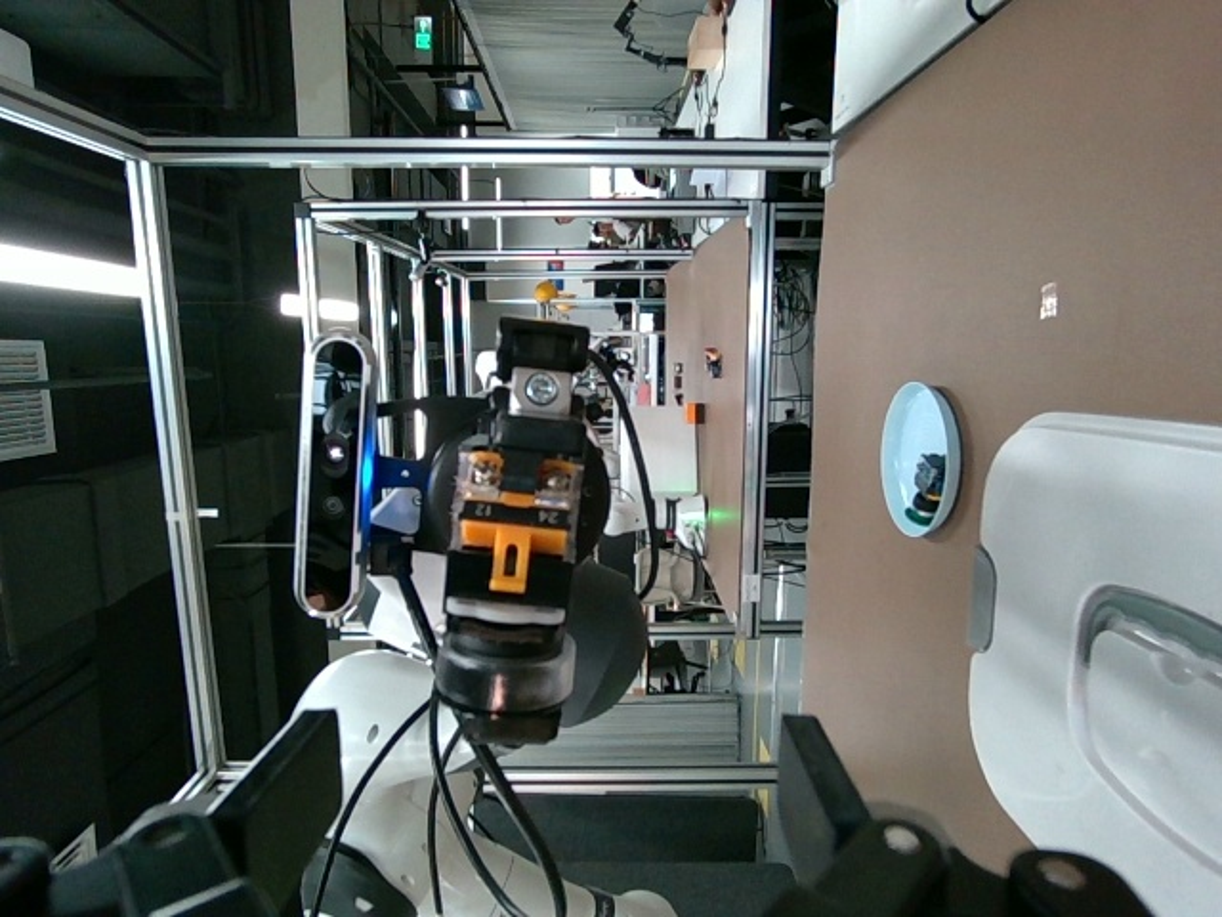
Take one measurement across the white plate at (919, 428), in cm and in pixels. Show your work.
Real size ≈ 17.3 cm
Opposite edges: (920, 384), (920, 535)
Size in pixels = 535 - 384 = 151 px
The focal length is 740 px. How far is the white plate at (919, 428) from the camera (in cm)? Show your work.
Distance = focal length × real size / size in pixels = 740 × 17.3 / 151 = 84.8 cm
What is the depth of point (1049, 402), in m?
0.639
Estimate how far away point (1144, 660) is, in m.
0.318
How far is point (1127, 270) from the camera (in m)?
0.541
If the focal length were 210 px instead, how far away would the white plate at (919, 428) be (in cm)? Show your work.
Distance = focal length × real size / size in pixels = 210 × 17.3 / 151 = 24.1 cm
